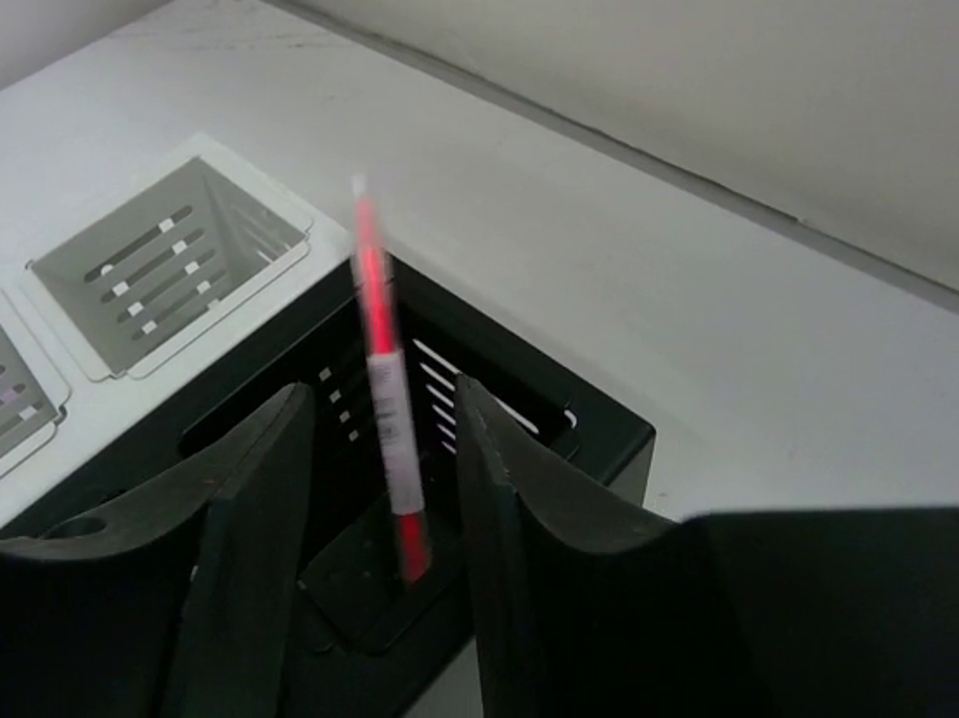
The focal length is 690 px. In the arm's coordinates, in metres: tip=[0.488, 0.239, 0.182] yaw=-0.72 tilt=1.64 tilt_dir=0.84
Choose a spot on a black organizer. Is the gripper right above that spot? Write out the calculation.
Black organizer: at (373, 641)
Spot straight below the gripper: (427, 544)
Offset right in the picture: about -0.007 m
Offset up in the picture: about -0.041 m
Picture right, in the arm's axes = (cos(yaw), sin(yaw)) = (cos(-0.72), sin(-0.72)) = (0.752, -0.659)
Picture up, in the arm's axes = (-sin(yaw), cos(yaw)) = (0.659, 0.752)
Move = offset right * picture right + offset up * picture up = -0.007 * (0.752, -0.659) + (-0.041) * (0.659, 0.752) = (-0.032, -0.026) m
Target = tip + move = (0.488, 0.239) + (-0.032, -0.026) = (0.456, 0.213) m
Length of the move = sqrt((-0.032)^2 + (-0.026)^2) = 0.041 m
Lined up (within 0.02 m)? 0.041 >= 0.02, so no
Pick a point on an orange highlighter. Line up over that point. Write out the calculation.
Orange highlighter: at (373, 267)
Spot straight below the gripper: (427, 544)
Offset right in the picture: about -0.007 m
Offset up in the picture: about 0.059 m
Picture right, in the arm's axes = (cos(yaw), sin(yaw)) = (cos(-0.72), sin(-0.72)) = (0.752, -0.659)
Picture up, in the arm's axes = (-sin(yaw), cos(yaw)) = (0.659, 0.752)
Move = offset right * picture right + offset up * picture up = -0.007 * (0.752, -0.659) + 0.059 * (0.659, 0.752) = (0.034, 0.049) m
Target = tip + move = (0.488, 0.239) + (0.034, 0.049) = (0.522, 0.288) m
Length of the move = sqrt(0.034^2 + 0.049^2) = 0.060 m
Lined up to begin with (within 0.02 m)? 0.060 >= 0.02, so no
